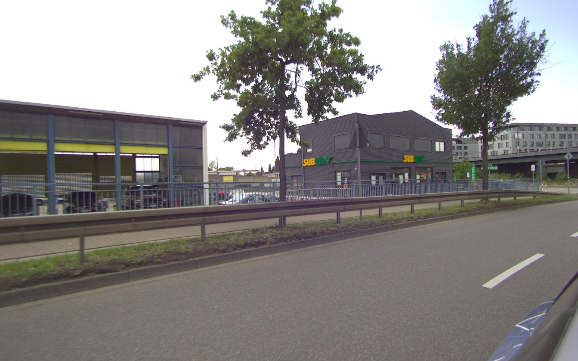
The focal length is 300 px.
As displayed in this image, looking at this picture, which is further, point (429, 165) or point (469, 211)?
point (429, 165)

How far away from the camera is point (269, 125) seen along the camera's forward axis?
864 centimetres

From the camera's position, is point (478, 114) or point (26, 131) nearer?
point (478, 114)

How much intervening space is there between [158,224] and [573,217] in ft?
47.0

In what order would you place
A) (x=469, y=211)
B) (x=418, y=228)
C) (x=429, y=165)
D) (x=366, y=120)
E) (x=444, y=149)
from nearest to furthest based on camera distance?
(x=418, y=228) < (x=469, y=211) < (x=366, y=120) < (x=429, y=165) < (x=444, y=149)

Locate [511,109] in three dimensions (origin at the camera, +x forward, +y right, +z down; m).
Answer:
(14.89, 11.28, -3.26)

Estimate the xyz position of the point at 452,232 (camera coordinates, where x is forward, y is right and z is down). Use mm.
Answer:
(7953, 4452, 1426)

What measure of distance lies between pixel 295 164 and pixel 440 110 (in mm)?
17630

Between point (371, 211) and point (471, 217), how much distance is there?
3.50 metres

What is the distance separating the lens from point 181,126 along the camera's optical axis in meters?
20.4

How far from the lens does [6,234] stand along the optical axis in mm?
3767

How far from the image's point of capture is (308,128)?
2984cm

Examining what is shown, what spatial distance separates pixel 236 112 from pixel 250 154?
137cm

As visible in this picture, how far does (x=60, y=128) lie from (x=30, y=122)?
1237 millimetres

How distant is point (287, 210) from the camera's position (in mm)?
6750

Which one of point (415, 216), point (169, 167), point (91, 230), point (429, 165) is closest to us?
point (91, 230)

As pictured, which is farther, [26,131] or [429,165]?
[429,165]

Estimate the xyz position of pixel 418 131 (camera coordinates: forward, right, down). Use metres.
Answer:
(31.02, 13.87, -4.55)

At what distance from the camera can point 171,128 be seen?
19.9 meters

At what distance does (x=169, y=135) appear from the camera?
19.8 m

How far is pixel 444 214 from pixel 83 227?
34.6 ft

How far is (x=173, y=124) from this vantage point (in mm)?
20060

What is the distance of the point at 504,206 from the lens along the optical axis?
44.2 feet
